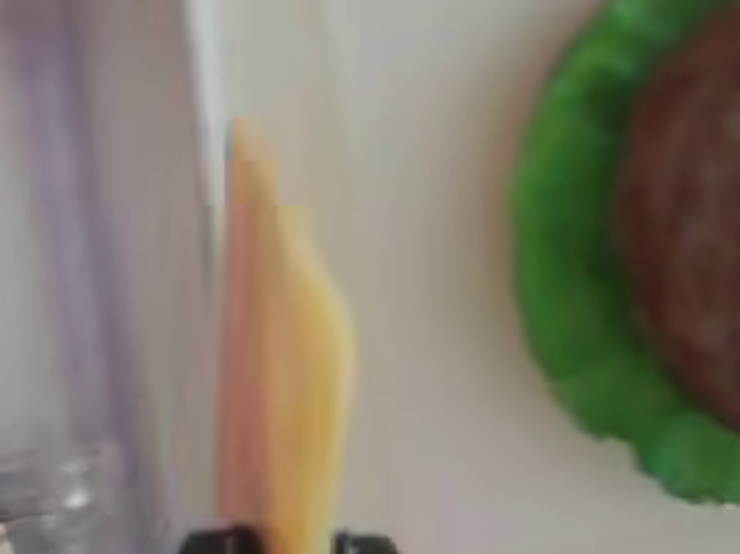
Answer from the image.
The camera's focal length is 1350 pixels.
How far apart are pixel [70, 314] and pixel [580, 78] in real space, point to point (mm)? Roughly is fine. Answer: 108 millimetres.
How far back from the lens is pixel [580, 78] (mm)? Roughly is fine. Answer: 255 millimetres.
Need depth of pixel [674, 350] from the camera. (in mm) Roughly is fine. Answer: 251 millimetres.
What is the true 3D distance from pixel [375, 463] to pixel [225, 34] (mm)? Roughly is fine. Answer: 94 millimetres.
